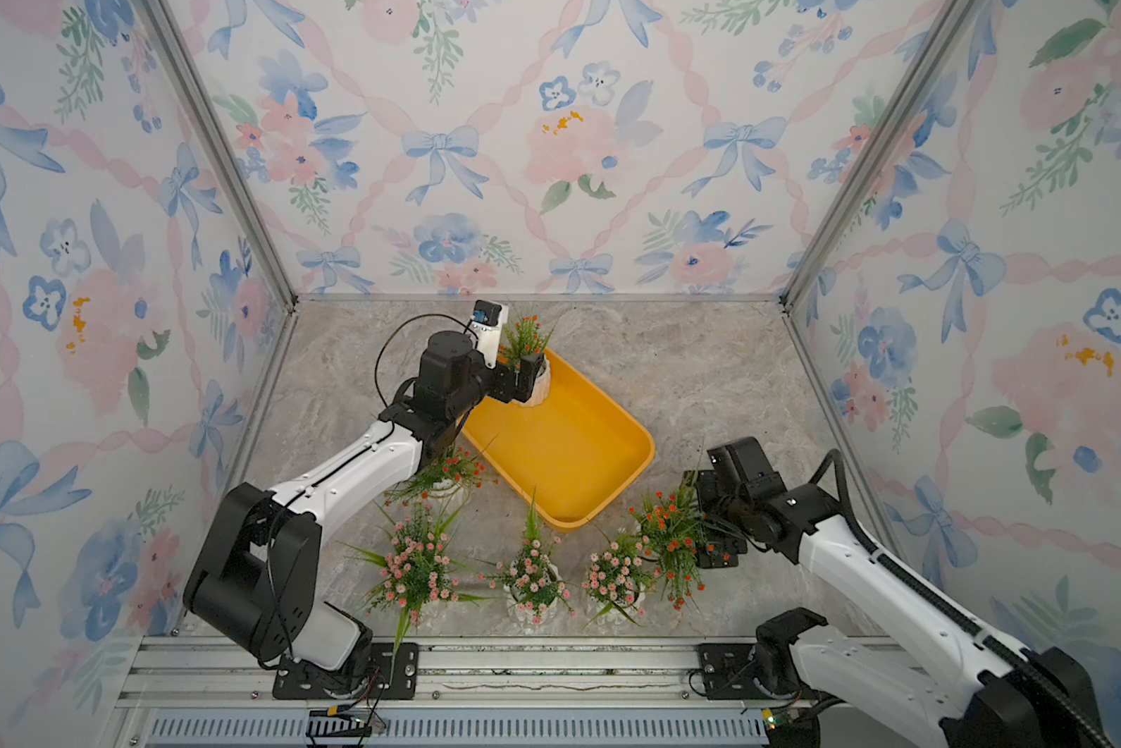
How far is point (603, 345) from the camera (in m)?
1.15
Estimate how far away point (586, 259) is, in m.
1.19
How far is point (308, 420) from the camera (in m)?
1.02
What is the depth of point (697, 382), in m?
1.08
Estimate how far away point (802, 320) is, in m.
1.24
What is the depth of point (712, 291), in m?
1.26
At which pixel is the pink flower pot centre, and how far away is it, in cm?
(533, 586), 68.7 cm
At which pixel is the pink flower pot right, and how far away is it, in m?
(616, 581), 0.700 m
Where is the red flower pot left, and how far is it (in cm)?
(443, 486), 87.5 cm
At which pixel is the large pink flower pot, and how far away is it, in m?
(418, 570), 0.693 m
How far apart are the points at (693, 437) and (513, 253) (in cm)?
54.1
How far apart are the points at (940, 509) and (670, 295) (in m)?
0.65
